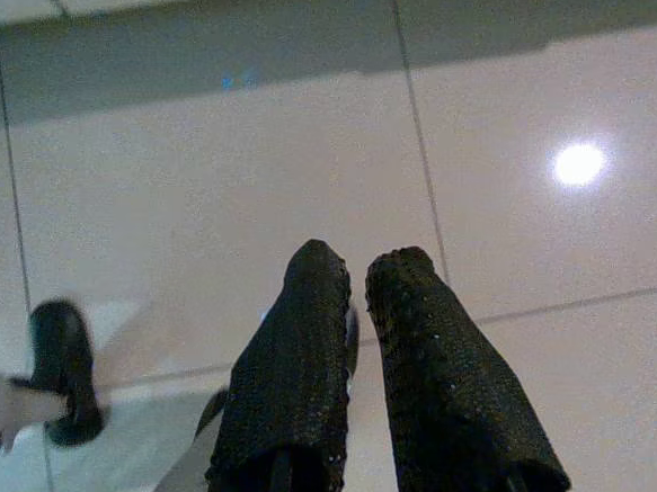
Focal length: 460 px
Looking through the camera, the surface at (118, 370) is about sixty-three centimetres away.
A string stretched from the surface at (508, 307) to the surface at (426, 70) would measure thirty-six centimetres.
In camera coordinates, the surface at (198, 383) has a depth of sixty-two centimetres.
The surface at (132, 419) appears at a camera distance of sixty-one centimetres.
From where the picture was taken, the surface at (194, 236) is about sixty-three centimetres away.
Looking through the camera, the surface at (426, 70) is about sixty-five centimetres away.
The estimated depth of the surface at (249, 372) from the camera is six centimetres.
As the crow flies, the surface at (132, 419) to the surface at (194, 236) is twenty-six centimetres.
